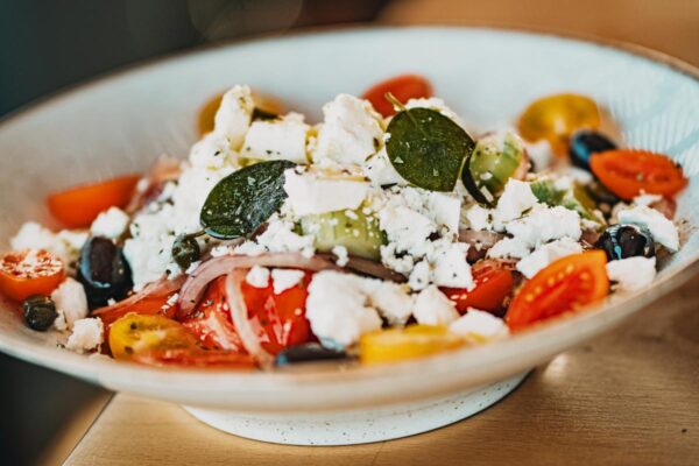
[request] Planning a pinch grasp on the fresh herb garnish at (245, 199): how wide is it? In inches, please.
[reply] approximately 0.8 inches
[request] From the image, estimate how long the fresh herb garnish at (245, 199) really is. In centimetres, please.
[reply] approximately 3.7 centimetres
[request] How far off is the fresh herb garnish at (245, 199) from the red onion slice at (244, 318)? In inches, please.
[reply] approximately 1.9 inches
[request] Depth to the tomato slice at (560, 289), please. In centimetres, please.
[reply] approximately 37.2 centimetres
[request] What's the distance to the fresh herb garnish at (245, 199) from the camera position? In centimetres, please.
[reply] approximately 41.3 centimetres
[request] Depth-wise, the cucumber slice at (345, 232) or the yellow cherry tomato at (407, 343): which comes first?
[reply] the yellow cherry tomato
